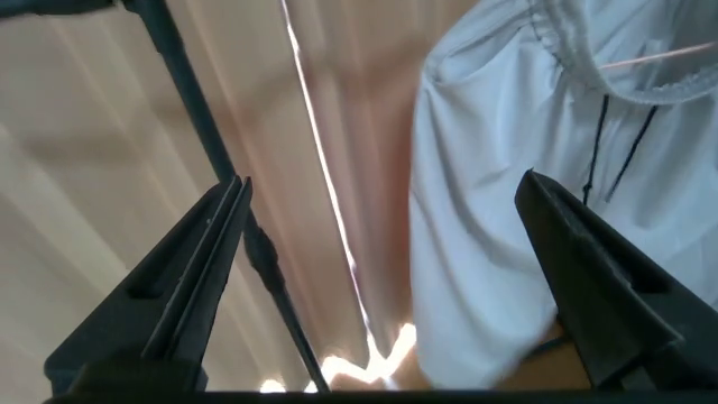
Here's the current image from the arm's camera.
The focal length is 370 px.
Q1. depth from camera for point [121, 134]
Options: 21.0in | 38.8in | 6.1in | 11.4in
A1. 21.0in

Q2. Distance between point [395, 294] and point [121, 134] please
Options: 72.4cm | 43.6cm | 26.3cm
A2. 72.4cm

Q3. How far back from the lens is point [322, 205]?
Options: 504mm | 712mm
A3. 712mm

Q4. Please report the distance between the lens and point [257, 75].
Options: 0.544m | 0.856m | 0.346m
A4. 0.544m

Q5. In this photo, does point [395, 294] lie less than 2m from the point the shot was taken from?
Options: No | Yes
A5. Yes

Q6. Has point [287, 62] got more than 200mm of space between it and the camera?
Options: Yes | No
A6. Yes

